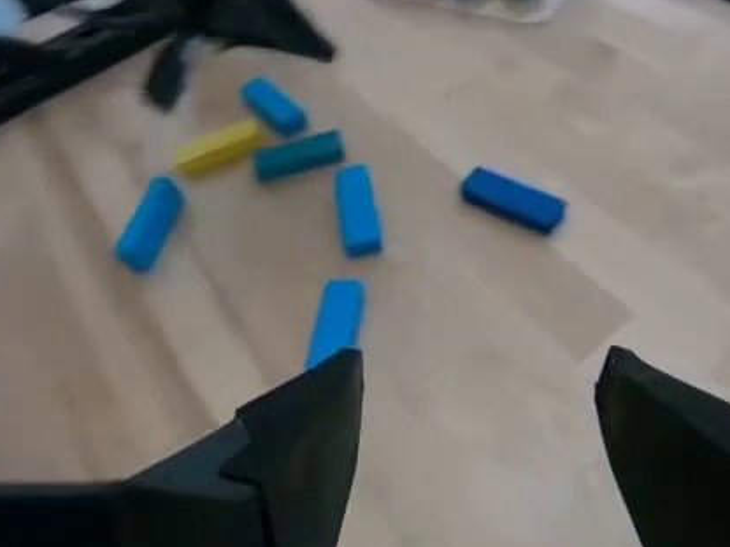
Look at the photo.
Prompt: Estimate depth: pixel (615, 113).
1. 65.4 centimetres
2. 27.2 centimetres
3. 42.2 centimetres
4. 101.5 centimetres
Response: 3.

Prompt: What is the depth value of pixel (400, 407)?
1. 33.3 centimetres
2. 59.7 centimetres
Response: 1.

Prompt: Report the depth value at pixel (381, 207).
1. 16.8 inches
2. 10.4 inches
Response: 1.

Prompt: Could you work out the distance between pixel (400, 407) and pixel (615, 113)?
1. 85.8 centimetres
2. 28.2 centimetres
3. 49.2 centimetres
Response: 2.

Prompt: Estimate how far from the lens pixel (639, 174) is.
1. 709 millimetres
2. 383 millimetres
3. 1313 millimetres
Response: 2.

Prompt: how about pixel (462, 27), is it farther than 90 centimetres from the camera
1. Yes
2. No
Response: 2.

